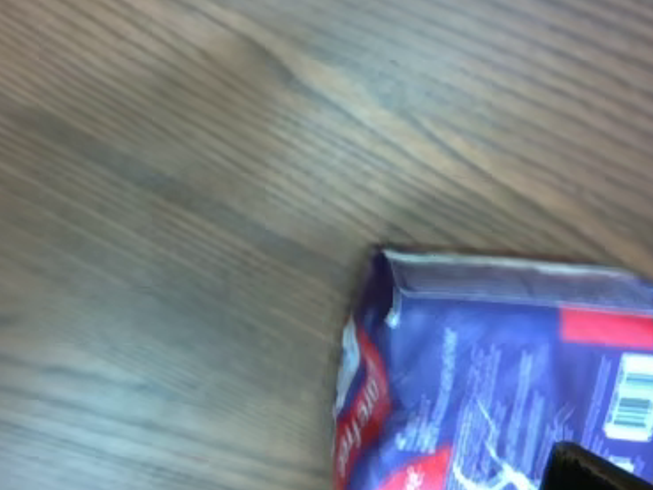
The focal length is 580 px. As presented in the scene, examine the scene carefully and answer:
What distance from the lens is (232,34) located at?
0.24 metres

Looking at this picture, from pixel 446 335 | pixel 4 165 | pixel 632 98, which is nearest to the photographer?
pixel 446 335

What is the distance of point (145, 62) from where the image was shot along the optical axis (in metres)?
0.24

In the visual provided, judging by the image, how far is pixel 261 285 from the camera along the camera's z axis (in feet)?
0.86

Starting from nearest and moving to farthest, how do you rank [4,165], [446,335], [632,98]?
[446,335] < [4,165] < [632,98]

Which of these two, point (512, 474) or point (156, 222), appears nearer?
point (512, 474)

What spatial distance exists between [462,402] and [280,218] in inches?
4.20

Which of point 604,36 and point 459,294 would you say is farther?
point 604,36

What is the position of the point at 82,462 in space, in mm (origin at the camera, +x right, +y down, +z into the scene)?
(-122, 109, 271)

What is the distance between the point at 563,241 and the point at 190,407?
189 millimetres

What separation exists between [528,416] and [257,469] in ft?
0.44

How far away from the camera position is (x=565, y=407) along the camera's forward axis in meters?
0.22

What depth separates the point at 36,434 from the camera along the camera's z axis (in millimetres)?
265

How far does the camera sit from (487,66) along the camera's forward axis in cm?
25.2

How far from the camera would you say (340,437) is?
25.2 cm

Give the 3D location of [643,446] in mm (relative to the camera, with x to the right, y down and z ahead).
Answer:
(119, 76, 228)

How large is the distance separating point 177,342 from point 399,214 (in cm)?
11.7

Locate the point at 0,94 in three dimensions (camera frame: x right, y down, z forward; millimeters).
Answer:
(-139, -65, 232)

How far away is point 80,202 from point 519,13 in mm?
203

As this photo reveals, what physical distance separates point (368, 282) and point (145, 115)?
122mm

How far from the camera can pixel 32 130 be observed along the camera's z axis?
9.32 inches

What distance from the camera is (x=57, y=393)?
262 millimetres

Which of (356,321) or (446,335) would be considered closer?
(446,335)
